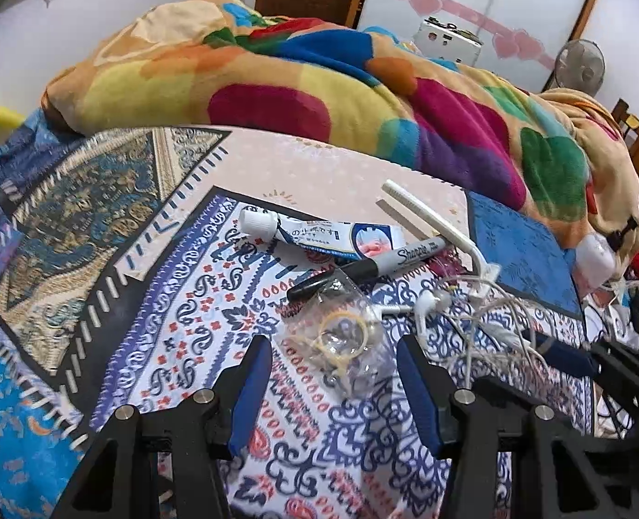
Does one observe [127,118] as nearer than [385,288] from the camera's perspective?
No

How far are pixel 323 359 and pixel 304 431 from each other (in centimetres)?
3.6

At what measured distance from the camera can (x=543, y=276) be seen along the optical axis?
191mm

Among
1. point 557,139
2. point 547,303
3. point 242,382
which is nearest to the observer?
point 242,382

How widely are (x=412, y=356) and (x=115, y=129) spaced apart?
36.1 centimetres

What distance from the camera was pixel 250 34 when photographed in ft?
1.26

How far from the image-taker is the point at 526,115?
29.4cm

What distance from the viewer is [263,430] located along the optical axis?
0.10 m

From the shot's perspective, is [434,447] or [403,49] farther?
[403,49]

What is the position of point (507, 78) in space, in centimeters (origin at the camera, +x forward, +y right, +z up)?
(137.9, 131.5, 132.9)

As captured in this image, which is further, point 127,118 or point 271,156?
point 127,118

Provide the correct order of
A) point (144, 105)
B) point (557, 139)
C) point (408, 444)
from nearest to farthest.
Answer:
point (408, 444)
point (144, 105)
point (557, 139)

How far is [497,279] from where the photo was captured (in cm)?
17.8

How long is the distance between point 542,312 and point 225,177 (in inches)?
10.42

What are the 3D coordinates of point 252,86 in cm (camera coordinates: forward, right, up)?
(25.5, -7.4, 18.5)

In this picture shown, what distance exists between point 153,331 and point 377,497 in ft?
0.44

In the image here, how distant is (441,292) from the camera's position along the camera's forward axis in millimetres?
144

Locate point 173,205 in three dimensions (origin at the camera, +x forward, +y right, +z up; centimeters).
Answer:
(17.3, -10.0, 3.7)

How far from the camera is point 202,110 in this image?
0.26 metres

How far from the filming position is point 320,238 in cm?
15.8

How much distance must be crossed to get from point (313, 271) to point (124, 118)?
31.7cm

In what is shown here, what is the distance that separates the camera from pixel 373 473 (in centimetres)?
9.8
